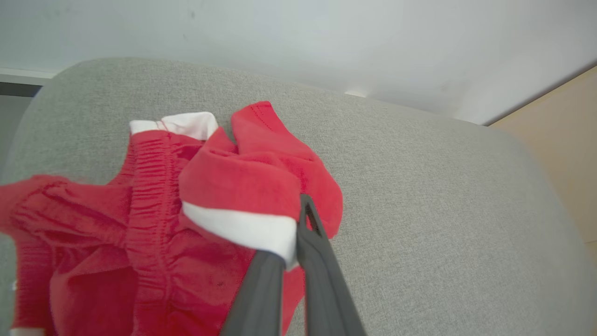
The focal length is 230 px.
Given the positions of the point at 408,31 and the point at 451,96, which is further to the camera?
the point at 451,96

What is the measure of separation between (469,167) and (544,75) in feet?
2.047

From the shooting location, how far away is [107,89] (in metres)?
0.189

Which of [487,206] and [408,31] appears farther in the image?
[408,31]

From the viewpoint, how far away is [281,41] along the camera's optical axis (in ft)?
1.423

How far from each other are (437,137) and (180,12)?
44.2 centimetres

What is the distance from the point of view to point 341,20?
0.409 m

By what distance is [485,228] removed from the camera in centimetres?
25.3

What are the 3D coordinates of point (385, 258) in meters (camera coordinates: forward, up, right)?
(0.190, -0.060, 0.074)

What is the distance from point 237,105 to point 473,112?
2.719 feet

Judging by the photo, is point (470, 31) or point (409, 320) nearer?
point (409, 320)

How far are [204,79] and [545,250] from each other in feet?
1.537

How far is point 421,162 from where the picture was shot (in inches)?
10.31

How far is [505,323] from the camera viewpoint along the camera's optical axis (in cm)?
20.9

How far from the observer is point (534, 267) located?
261mm

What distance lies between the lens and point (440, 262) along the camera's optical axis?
208mm

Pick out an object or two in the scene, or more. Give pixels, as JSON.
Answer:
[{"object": "crumpled red garment", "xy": [224, 186]}]

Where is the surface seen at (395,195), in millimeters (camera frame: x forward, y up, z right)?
(223, -8, 96)
